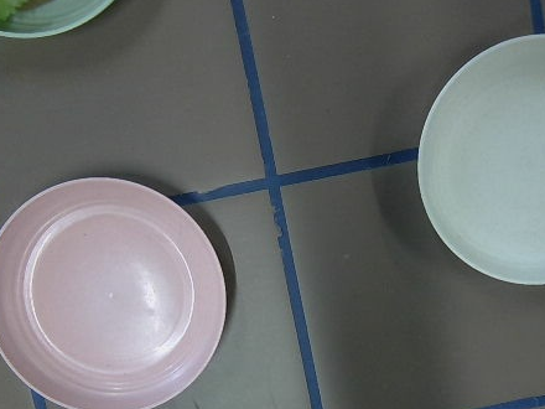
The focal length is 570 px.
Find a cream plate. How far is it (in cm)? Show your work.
Pixel: (540, 158)
Opposite edges: (540, 34), (540, 284)
Span in the image = 284 - 34 = 250 px
Real span: about 20.1 cm
Depth = focal length * real span / span in the image = 570 * 20.1 / 250 = 45.8 cm
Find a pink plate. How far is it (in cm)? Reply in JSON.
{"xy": [105, 295], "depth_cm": 50.5}
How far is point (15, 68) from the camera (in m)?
0.478
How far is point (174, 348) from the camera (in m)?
0.510
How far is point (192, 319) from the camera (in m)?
0.506
